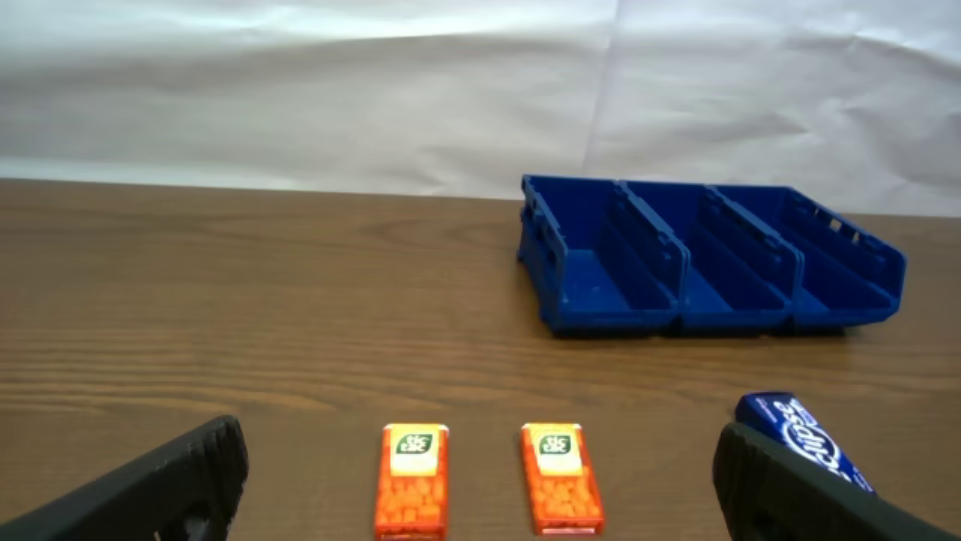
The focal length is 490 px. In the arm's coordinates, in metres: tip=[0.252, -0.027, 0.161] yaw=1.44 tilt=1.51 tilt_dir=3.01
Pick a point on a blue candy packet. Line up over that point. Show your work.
Blue candy packet: at (772, 412)
Going straight down, the gripper lands: below the image
Gap right in the image ≈ 0.199 m
Gap up in the image ≈ 0.172 m
Image right, in the arm's axes = (cos(yaw), sin(yaw)) = (cos(1.44), sin(1.44)) = (0.130, 0.991)
Image up, in the arm's axes = (-sin(yaw), cos(yaw)) = (-0.991, 0.130)
Move = gap right * image right + gap up * image up = 0.199 * (0.130, 0.991) + 0.172 * (-0.991, 0.130) = (-0.145, 0.220) m
Target = tip + move = (0.252, -0.027) + (-0.145, 0.220) = (0.107, 0.193) m
Length of the move = sqrt((-0.145)^2 + 0.220^2) = 0.263 m
Lined up before the move (within 0.02 m)? 0.263 >= 0.02, so no
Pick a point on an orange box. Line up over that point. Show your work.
Orange box: at (562, 486)
Going straight down, the gripper lands: below the image
Gap right in the image ≈ 0.060 m
Gap up in the image ≈ 0.112 m
Image right, in the arm's axes = (cos(yaw), sin(yaw)) = (cos(1.44), sin(1.44)) = (0.130, 0.991)
Image up, in the arm's axes = (-sin(yaw), cos(yaw)) = (-0.991, 0.130)
Move = gap right * image right + gap up * image up = 0.060 * (0.130, 0.991) + 0.112 * (-0.991, 0.130) = (-0.103, 0.074) m
Target = tip + move = (0.252, -0.027) + (-0.103, 0.074) = (0.149, 0.047) m
Length of the move = sqrt((-0.103)^2 + 0.074^2) = 0.127 m
Lined up before the move (within 0.02 m)? 0.127 >= 0.02, so no
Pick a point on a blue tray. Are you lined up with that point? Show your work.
Blue tray: at (652, 256)
Going straight down, the gripper lands: below the image
Gap right in the image ≈ 0.144 m
Gap up in the image ≈ 0.303 m
Image right, in the arm's axes = (cos(yaw), sin(yaw)) = (cos(1.44), sin(1.44)) = (0.130, 0.991)
Image up, in the arm's axes = (-sin(yaw), cos(yaw)) = (-0.991, 0.130)
Move = gap right * image right + gap up * image up = 0.144 * (0.130, 0.991) + 0.303 * (-0.991, 0.130) = (-0.282, 0.182) m
Target = tip + move = (0.252, -0.027) + (-0.282, 0.182) = (-0.030, 0.155) m
Length of the move = sqrt((-0.282)^2 + 0.182^2) = 0.336 m
Lined up (within 0.02 m)? 0.336 >= 0.02, so no
